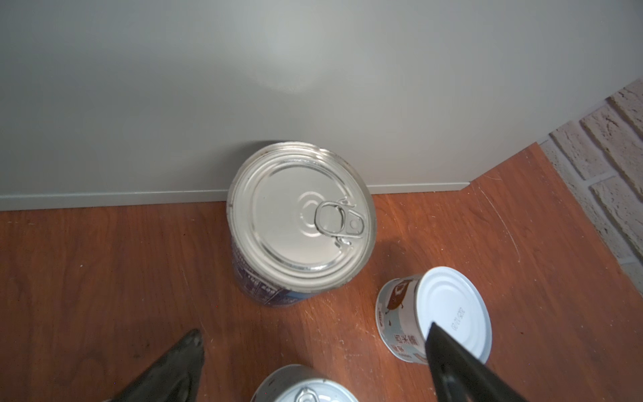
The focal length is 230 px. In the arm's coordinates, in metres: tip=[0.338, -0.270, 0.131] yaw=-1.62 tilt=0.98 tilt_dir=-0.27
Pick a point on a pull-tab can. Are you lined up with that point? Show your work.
Pull-tab can: pixel (305, 389)
Going straight down, the gripper lands at: (271, 338)
Gap right in the picture: about 0.013 m
Gap up in the picture: about -0.025 m
Picture right, in the arm's axes = (cos(yaw), sin(yaw)) = (cos(-1.62), sin(-1.62)) = (-0.049, -0.999)
Picture up, in the arm's axes = (-sin(yaw), cos(yaw)) = (0.999, -0.049)
Move = gap right * picture right + gap up * picture up = 0.013 * (-0.049, -0.999) + (-0.025) * (0.999, -0.049) = (-0.026, -0.012) m
Goal = tip + move = (0.338, -0.270) + (-0.026, -0.012) = (0.312, -0.282) m
Distance to move = sqrt((-0.026)^2 + (-0.012)^2) = 0.029 m
Lined up (within 0.02 m)? 0.029 >= 0.02, so no
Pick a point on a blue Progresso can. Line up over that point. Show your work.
Blue Progresso can: pixel (300, 215)
Going straight down, the gripper lands at: (271, 338)
Gap right in the picture: about -0.004 m
Gap up in the picture: about 0.059 m
Picture right, in the arm's axes = (cos(yaw), sin(yaw)) = (cos(-1.62), sin(-1.62)) = (-0.049, -0.999)
Picture up, in the arm's axes = (-sin(yaw), cos(yaw)) = (0.999, -0.049)
Move = gap right * picture right + gap up * picture up = -0.004 * (-0.049, -0.999) + 0.059 * (0.999, -0.049) = (0.059, 0.001) m
Goal = tip + move = (0.338, -0.270) + (0.059, 0.001) = (0.397, -0.269) m
Distance to move = sqrt(0.059^2 + 0.001^2) = 0.059 m
Already lined up (within 0.02 m)? 0.059 >= 0.02, so no
